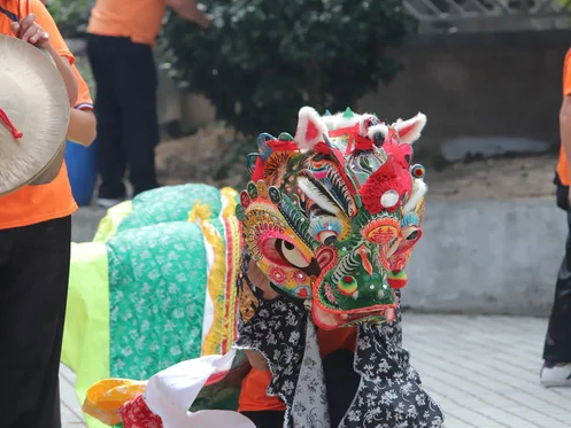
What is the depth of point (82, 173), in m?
15.646
